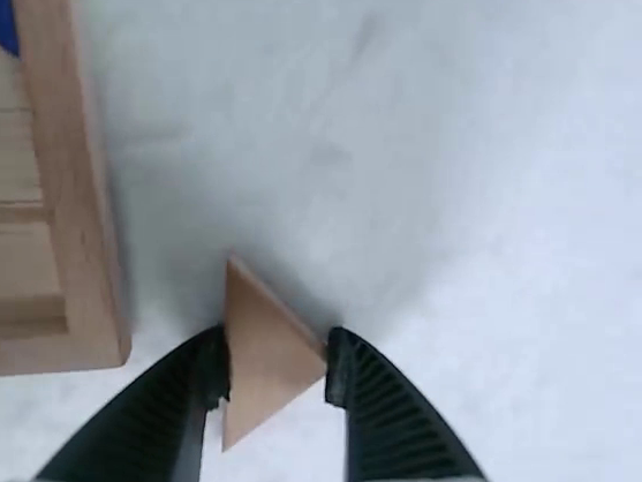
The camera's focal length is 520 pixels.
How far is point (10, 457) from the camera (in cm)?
13.4
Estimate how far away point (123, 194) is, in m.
0.110
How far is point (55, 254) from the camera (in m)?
0.112
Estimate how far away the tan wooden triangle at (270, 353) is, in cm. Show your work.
Real size ≈ 2.2 cm
Endpoints: (229, 353), (323, 354)
Size in the image = √((323 − 229)² + (354 − 353)²) = 94 px
Distance = focal length × real size ÷ size in the image = 520 × 2.2 ÷ 94 = 12.2 cm
